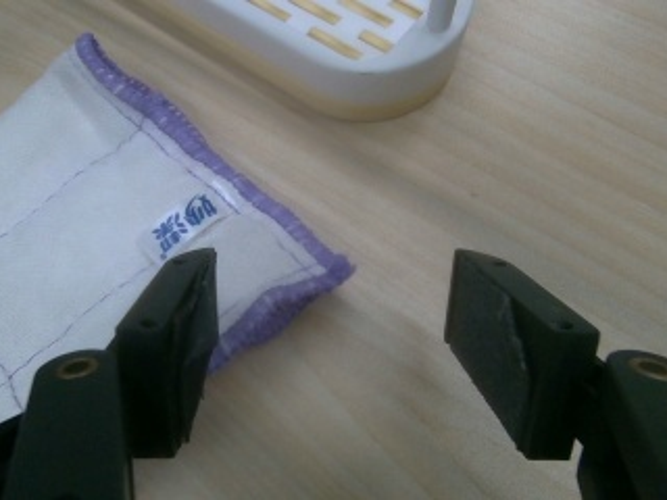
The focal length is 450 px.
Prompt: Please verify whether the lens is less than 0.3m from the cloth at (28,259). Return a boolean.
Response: True

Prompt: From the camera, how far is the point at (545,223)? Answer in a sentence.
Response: Along the camera's viewing axis, the point at (545,223) is 0.147m out.

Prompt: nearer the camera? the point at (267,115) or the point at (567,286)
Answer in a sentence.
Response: Of the point at (267,115) and the point at (567,286), the lower depth value goes to the point at (567,286).

